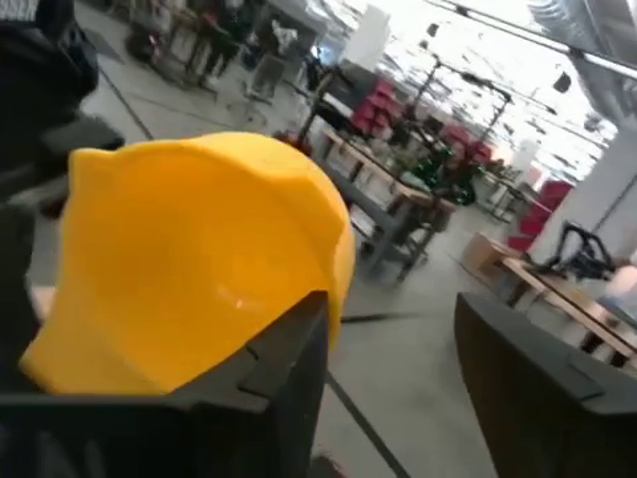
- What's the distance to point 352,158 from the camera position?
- Close to 423.4 centimeters.
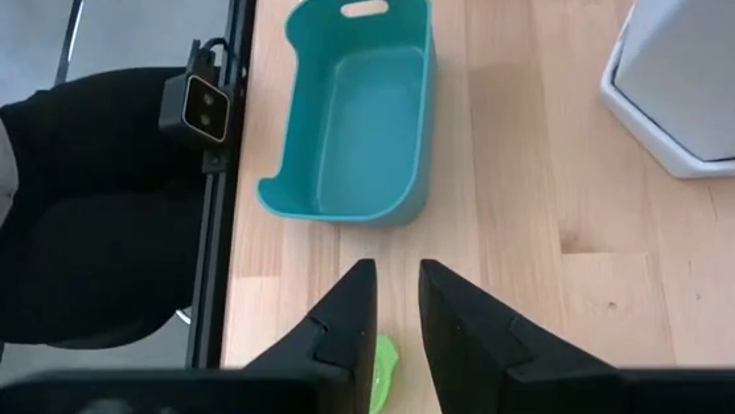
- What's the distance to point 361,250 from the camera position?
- Close to 29.4 centimeters.
